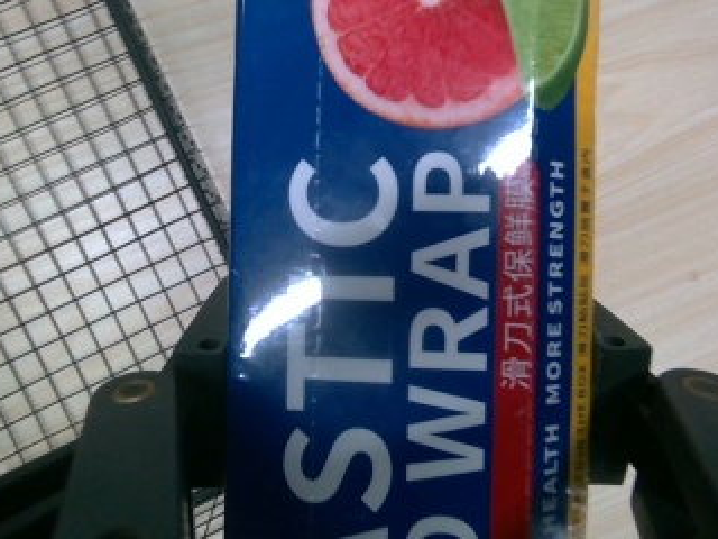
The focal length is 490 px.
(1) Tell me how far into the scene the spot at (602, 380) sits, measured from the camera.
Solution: 7.0 cm
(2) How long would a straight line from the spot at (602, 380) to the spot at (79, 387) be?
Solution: 22.9 cm
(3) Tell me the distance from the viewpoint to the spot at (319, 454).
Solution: 6.0 cm
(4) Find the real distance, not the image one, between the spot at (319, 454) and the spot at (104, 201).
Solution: 20.3 cm
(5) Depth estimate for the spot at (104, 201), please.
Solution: 22.1 cm
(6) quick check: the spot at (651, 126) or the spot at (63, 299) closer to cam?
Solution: the spot at (63, 299)
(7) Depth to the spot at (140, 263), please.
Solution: 22.5 cm
